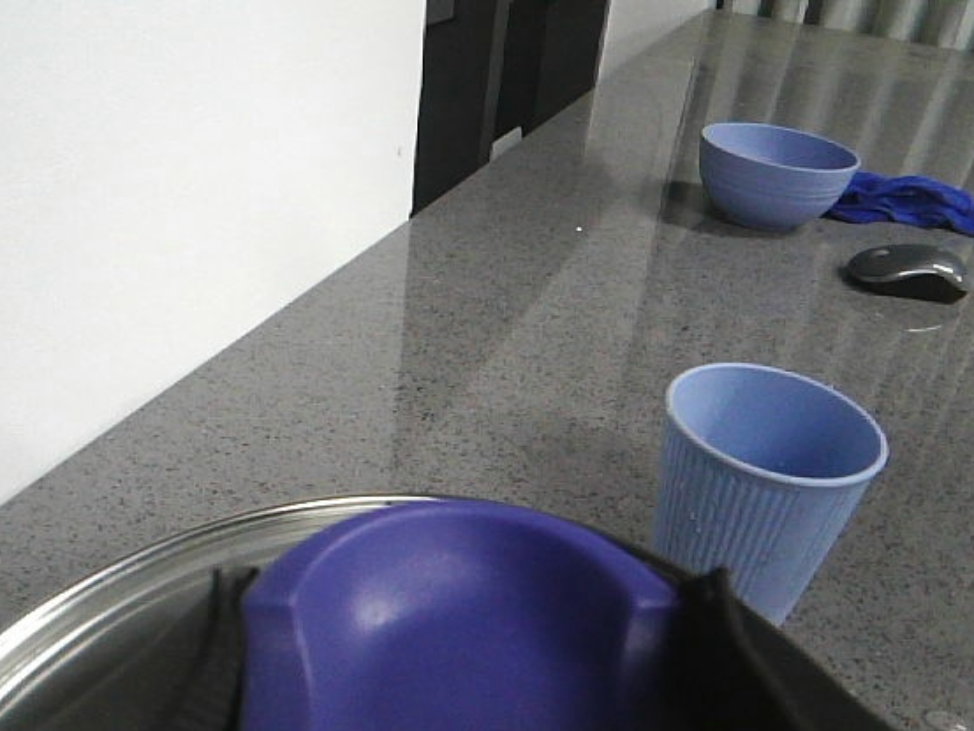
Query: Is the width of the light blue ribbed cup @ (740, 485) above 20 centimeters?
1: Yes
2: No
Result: 2
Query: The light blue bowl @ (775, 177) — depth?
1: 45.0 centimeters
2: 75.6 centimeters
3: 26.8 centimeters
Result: 2
